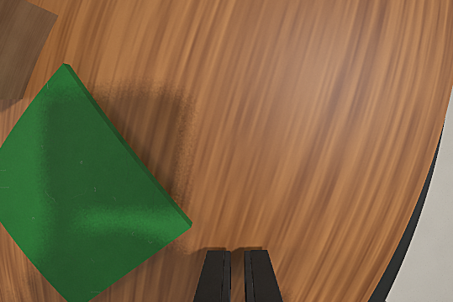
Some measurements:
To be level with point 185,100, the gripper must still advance 0.5 cm.
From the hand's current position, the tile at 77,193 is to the left.
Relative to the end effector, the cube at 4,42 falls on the left.
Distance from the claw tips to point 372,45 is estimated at 10.1 cm.
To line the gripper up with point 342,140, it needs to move 4.0 cm right.
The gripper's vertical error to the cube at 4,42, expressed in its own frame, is 9.1 cm up.
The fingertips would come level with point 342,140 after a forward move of 0.6 cm.
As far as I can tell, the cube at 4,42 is 6.2 cm from the camera.
